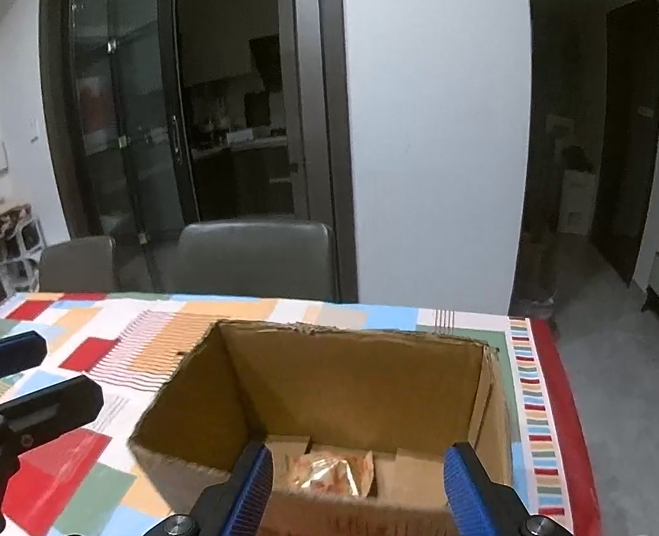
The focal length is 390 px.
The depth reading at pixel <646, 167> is 6 feet.
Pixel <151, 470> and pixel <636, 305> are 9 feet apart.
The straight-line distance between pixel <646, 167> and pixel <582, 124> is 4 feet.
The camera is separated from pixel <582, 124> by 9 feet.
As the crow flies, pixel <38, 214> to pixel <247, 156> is 7 feet.
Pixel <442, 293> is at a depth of 5 feet.
